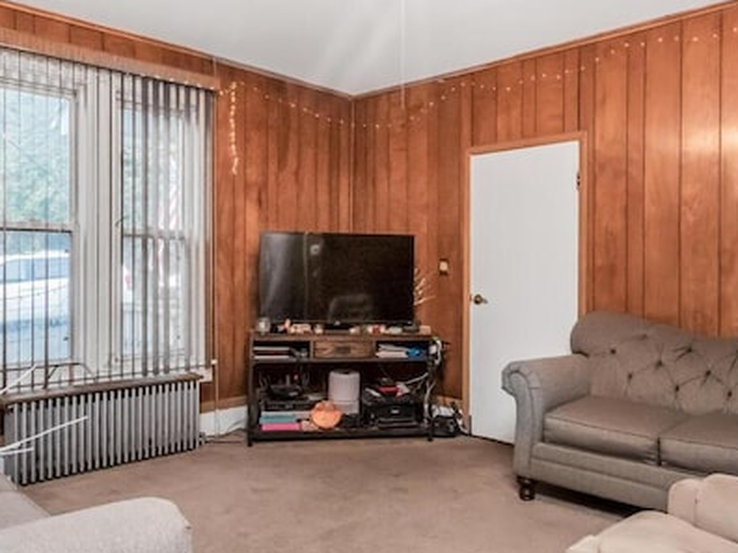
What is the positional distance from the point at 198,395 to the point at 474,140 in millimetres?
2632

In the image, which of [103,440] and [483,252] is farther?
[483,252]

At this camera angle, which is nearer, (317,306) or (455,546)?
(455,546)

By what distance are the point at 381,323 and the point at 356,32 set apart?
6.39ft

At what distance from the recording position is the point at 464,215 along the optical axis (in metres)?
5.01

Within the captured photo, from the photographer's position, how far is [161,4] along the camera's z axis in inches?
150

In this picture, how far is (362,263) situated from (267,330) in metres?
0.82

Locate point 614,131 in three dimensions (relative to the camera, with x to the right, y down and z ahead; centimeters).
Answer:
(151, -89, 430)

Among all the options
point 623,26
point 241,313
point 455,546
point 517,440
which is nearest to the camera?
point 455,546

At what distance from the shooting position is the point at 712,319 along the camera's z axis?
3.91 meters

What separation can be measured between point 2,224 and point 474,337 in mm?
3114

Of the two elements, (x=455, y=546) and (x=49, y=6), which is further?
(x=49, y=6)

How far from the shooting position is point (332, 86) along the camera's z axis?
5461 mm

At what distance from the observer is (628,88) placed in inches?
167

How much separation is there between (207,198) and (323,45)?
126cm

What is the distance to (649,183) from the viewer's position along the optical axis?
4.15m

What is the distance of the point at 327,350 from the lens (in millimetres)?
4672

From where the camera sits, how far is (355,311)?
4.85 m

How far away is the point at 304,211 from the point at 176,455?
2.11 m

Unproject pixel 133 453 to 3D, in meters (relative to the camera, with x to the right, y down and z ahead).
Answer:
(-1.43, 1.07, 4.08)

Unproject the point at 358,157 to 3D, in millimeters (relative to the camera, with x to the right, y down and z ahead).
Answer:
(-90, -988, 5722)

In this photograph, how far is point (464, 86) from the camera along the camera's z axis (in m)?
5.03

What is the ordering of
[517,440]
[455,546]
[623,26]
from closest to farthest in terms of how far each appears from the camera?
[455,546] < [517,440] < [623,26]
